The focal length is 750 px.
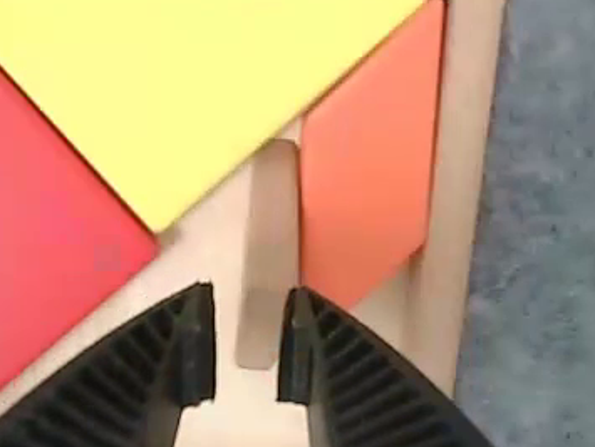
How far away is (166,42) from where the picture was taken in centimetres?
13.8

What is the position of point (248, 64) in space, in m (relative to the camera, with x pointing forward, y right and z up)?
(0.140, -0.009, 0.030)

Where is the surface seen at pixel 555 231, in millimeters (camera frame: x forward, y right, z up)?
(164, 55, -2)

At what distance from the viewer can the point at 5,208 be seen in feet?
0.461

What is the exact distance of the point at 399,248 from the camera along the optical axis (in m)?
0.151

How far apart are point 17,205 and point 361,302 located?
0.071m

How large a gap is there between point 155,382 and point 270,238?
0.147ft

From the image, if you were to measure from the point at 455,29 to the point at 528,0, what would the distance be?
0.069 feet

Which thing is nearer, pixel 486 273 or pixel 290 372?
pixel 290 372

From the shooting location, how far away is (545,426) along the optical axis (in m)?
0.171

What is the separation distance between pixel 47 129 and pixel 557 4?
104 mm

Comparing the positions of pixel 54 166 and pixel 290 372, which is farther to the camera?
pixel 54 166

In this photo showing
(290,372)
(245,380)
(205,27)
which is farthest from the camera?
(245,380)

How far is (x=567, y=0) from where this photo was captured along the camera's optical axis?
0.155m

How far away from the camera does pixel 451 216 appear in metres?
0.152

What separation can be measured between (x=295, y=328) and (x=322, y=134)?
1.81 inches

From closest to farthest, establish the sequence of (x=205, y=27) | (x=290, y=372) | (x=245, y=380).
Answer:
(x=290, y=372) < (x=205, y=27) < (x=245, y=380)

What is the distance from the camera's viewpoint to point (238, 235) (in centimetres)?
15.3

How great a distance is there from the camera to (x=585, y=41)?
0.157 m

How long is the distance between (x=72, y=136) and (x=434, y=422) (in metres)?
0.084

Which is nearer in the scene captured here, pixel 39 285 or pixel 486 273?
pixel 39 285

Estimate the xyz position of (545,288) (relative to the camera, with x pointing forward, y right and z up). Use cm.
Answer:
(16.6, 5.3, -1.4)

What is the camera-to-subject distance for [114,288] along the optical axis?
0.480 feet
